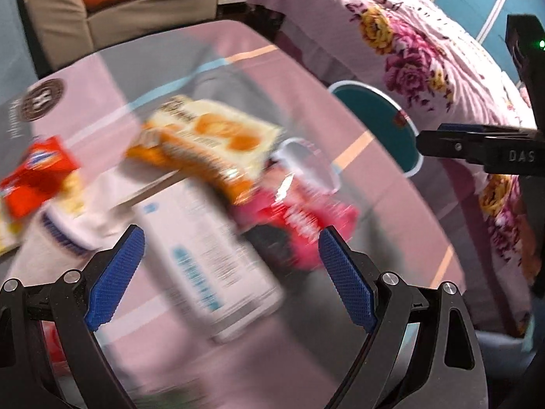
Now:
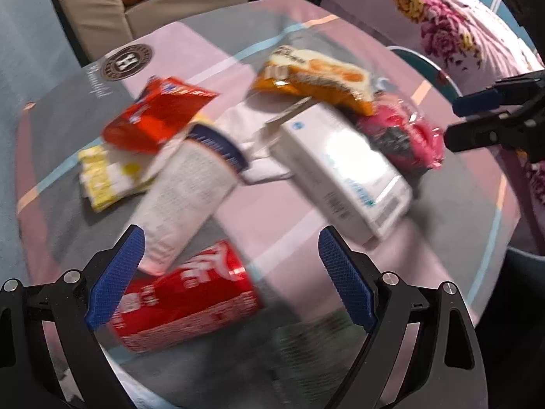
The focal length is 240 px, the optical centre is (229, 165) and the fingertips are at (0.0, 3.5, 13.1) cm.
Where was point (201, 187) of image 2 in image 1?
[46, 265]
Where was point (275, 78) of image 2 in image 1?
[143, 146]
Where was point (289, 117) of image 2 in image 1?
[146, 196]
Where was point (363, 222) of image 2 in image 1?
[202, 323]
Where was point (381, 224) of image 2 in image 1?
[227, 327]
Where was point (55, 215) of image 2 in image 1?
out of view
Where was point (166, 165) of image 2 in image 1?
[25, 239]
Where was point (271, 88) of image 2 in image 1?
[141, 155]
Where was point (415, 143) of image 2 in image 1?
[299, 239]
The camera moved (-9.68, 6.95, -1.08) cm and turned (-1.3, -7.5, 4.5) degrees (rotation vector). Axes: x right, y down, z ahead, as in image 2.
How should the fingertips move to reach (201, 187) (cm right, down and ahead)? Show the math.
Same point in image 1: (46, 265)
Lens distortion: too large to triangulate
Depth ≈ 15.8 cm
Right of the camera = (x − centre x) × depth / focal length = (201 − 229) × 15.8 / 240 = -1.8 cm
Down from the camera = (y − centre y) × depth / focal length = (187 − 165) × 15.8 / 240 = 1.4 cm
From the fingertips = (right, down, depth) − fingertips = (-1.8, 1.4, 15.8) − (0.0, 3.5, 13.1) = (-1.8, -2.1, 2.7) cm
Is that point where the fingertips would close? no
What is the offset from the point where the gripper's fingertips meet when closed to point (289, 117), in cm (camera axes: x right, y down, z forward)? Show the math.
Same point in image 1: (146, 196)
Lens distortion: small
Corrected for the turn = (146, 196) rotated by (1.3, 7.5, -4.5) degrees = (182, 194)
Parallax in x = 182 − 289 = -107 px
Pixels from centre = 182 − 229 = -47 px
Depth = (focal length × move right − pixels from centre × move ahead) / parallax = (240 × (-9.68) − (-47) × (-1.08)) / (-107) = (-2323.2 − 50.76) / (-107) = -2373.96 / (-107) = 22.2 cm
Right of the camera ≈ 5.6 cm
Down from the camera ≈ -4.6 cm
From the fingertips = (right, down, depth) − fingertips = (5.6, -4.6, 22.2) − (0.0, 3.5, 13.1) = (5.6, -8.1, 9.1) cm
Is that point where the fingertips would close? no
